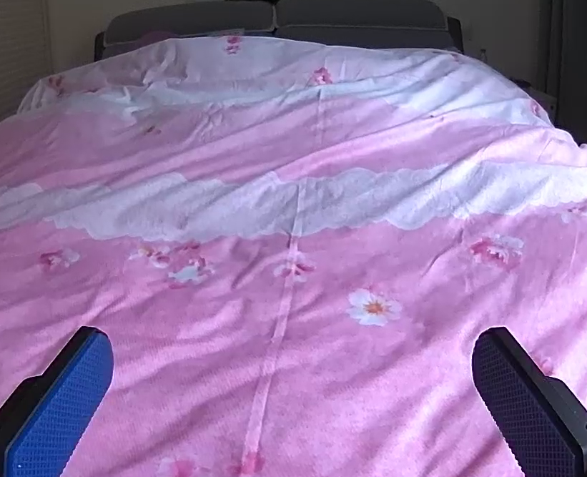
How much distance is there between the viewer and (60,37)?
2205 mm

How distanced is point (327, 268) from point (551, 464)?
0.481 meters

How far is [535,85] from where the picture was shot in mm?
2295

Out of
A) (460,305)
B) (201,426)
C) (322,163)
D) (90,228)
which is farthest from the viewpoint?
(322,163)

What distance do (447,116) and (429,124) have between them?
7.4cm

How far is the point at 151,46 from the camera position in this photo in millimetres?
1069

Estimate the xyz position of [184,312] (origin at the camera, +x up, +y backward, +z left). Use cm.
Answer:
(-8.6, -48.9, 12.4)

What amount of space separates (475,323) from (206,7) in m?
2.083

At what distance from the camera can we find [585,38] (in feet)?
5.608

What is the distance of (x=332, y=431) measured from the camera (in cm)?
34.8

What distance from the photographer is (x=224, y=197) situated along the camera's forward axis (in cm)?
66.4

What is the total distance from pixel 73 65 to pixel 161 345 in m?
2.488

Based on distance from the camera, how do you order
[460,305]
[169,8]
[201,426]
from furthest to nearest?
1. [169,8]
2. [460,305]
3. [201,426]

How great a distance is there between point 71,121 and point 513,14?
2494 mm

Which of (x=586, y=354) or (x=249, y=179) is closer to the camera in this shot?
(x=586, y=354)

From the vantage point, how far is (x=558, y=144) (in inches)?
30.24

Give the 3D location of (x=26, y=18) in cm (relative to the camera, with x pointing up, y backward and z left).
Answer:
(118.4, -189.4, 150.1)

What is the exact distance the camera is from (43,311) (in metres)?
0.469

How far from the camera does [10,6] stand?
1.729 metres

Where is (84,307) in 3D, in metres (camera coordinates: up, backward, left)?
(-0.086, -0.481, 0.248)

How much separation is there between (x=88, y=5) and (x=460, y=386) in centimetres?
267.7

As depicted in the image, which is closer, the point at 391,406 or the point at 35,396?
the point at 35,396

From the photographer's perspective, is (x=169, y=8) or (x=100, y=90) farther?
(x=169, y=8)
